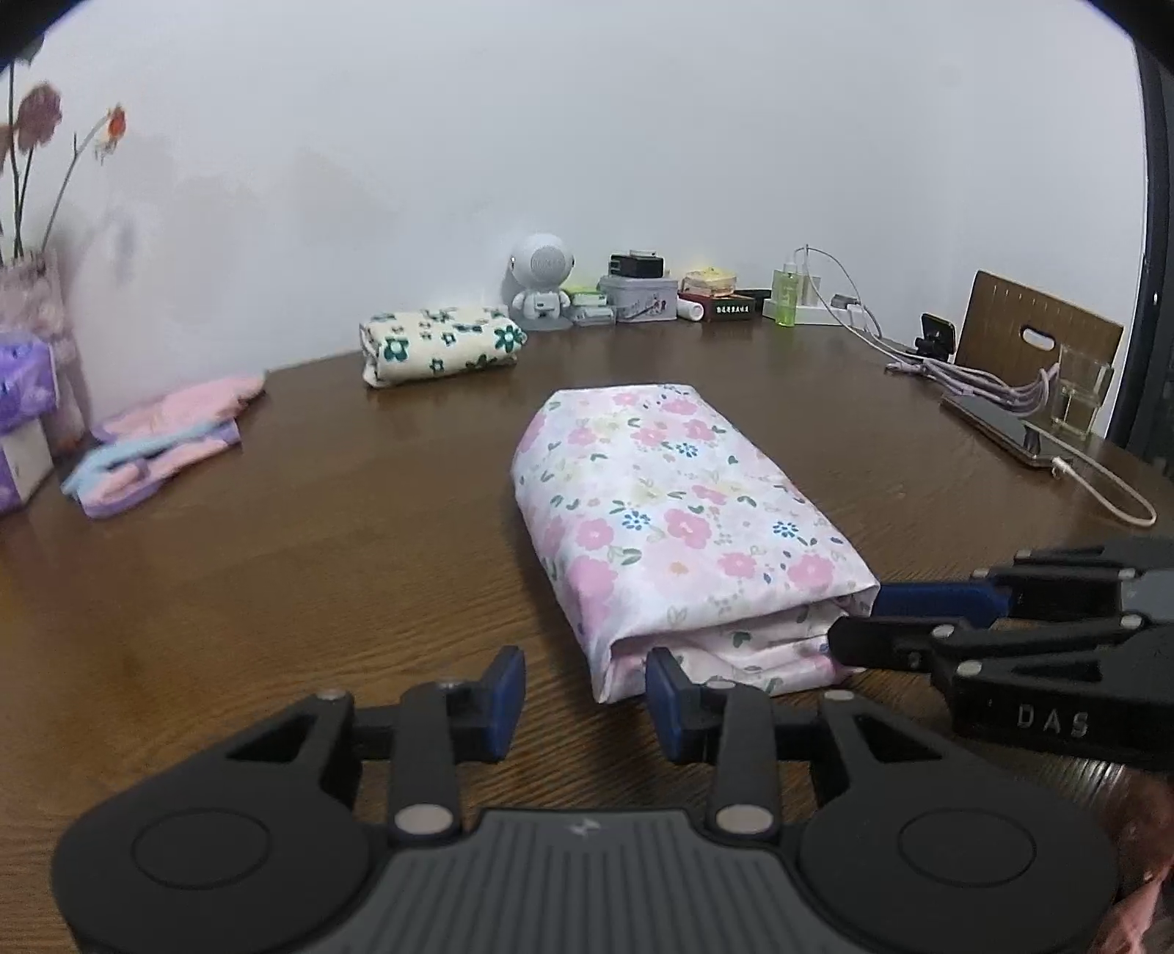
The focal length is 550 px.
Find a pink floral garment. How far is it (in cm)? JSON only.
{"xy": [676, 507], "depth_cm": 18.8}
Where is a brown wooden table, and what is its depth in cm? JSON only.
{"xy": [294, 588], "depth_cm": 23.4}
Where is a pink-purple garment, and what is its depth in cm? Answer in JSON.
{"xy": [169, 454], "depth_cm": 35.1}
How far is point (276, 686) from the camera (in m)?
0.183
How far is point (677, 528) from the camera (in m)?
0.178
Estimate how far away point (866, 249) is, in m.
0.984
